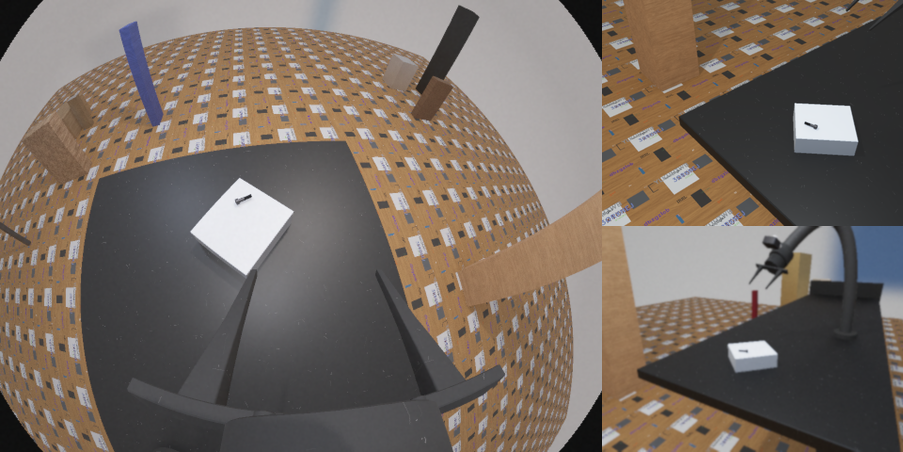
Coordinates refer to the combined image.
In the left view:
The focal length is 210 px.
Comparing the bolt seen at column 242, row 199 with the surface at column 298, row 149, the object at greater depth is the surface at column 298, row 149.
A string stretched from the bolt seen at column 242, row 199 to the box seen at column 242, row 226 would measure 4 cm.
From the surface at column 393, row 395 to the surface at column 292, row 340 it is 20 cm.
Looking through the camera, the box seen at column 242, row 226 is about 29 cm away.
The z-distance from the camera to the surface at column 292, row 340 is 28 cm.
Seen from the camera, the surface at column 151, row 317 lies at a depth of 25 cm.
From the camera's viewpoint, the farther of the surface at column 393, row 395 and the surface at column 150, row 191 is the surface at column 150, row 191.
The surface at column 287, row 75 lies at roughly 185 cm from the camera.
